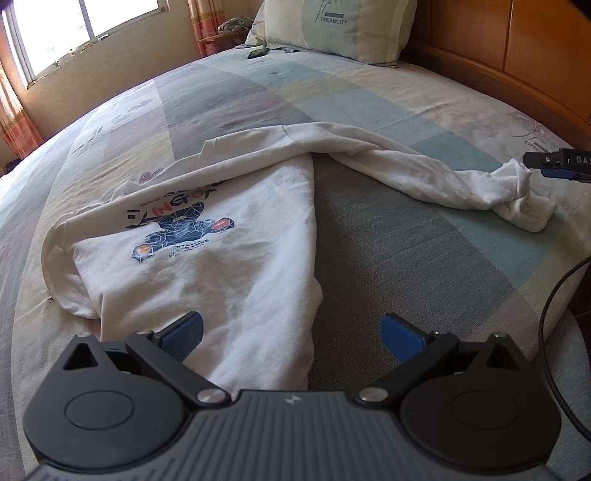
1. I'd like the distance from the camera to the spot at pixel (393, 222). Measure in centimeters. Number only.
27.3
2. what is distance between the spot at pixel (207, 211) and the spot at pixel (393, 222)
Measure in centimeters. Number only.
20.8
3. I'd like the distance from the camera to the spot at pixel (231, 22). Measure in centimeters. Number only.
131.3
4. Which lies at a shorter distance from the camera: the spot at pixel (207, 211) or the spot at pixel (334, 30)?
spot at pixel (207, 211)
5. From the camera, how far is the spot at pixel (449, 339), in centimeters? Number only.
8.3
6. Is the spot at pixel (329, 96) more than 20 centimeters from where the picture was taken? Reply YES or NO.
YES.
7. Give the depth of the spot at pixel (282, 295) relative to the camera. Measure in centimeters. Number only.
18.0
